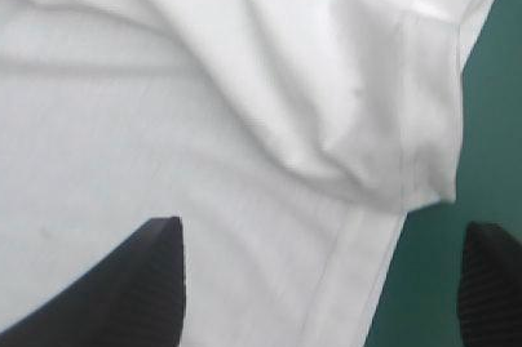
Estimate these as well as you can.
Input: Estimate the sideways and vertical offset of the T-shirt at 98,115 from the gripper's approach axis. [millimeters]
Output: left by 101 mm and down by 38 mm
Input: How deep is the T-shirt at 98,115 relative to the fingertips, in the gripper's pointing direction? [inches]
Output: approximately 6.6 in
